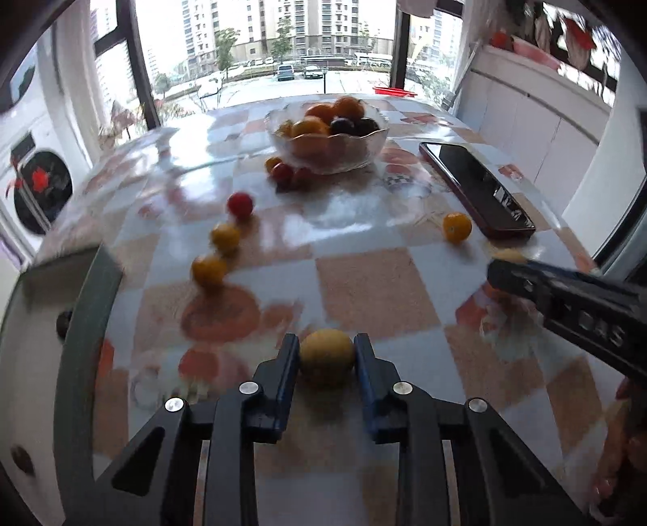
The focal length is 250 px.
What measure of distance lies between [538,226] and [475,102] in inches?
66.30

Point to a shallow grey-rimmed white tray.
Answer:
(87,324)

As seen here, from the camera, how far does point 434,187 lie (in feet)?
0.732

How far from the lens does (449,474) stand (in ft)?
0.284

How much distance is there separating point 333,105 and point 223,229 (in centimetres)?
19.1

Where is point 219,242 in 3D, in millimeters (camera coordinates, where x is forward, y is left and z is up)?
(161, 74, 23)

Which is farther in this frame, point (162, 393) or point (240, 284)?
point (240, 284)

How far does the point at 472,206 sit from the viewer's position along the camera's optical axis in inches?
7.68

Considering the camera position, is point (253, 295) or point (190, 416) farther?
point (253, 295)

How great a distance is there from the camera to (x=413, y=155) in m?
0.263

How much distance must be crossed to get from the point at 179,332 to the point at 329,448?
0.365ft

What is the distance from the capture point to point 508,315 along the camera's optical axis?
0.458 ft

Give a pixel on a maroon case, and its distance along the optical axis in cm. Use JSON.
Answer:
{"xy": [477, 188], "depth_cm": 21.3}

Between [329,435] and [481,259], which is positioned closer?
[329,435]

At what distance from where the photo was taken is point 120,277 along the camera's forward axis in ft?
0.511

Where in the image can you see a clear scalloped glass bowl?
[328, 156]

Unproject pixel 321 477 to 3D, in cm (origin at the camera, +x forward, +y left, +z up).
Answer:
(9.2, 0.2, -9.6)

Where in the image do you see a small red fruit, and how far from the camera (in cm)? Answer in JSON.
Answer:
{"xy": [239, 204], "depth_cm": 18.2}

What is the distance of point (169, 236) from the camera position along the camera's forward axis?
0.614ft

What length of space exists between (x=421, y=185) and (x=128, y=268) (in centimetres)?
28.6

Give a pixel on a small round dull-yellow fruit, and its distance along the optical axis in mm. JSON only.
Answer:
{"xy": [326, 353], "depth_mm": 109}

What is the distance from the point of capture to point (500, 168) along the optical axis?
0.258 metres
